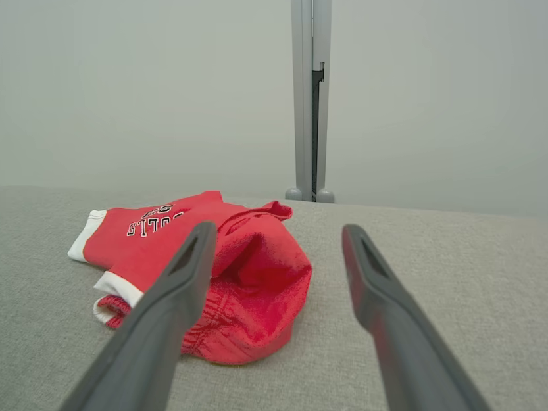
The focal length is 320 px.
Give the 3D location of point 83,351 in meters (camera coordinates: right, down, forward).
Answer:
(-0.134, 0.103, 0.224)

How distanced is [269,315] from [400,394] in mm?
162

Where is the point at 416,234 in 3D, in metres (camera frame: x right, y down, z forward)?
(0.151, 0.030, 0.336)

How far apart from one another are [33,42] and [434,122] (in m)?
0.872

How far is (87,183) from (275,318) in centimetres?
83.8

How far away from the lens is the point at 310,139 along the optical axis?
26.53 inches

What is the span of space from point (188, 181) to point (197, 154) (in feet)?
0.260

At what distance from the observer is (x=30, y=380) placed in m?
0.206

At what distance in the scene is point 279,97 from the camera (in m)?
0.647

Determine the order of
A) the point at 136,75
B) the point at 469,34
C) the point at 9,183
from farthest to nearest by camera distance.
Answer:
the point at 9,183
the point at 136,75
the point at 469,34

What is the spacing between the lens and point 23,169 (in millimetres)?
918

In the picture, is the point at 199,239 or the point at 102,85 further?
the point at 102,85

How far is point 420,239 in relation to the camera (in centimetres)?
32.8

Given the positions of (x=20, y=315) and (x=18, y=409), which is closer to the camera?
(x=18, y=409)

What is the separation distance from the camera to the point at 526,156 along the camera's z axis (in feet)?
1.891

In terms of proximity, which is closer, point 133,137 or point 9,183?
point 133,137

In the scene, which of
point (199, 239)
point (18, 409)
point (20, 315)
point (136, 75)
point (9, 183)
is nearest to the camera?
point (199, 239)

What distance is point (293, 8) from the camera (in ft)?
1.866

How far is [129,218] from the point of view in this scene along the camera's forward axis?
368 mm

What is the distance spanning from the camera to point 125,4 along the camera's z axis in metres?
0.634

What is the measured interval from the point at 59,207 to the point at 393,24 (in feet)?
1.952

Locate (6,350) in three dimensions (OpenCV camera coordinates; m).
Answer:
(-0.194, 0.105, 0.228)

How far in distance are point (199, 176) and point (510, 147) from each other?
0.646 meters
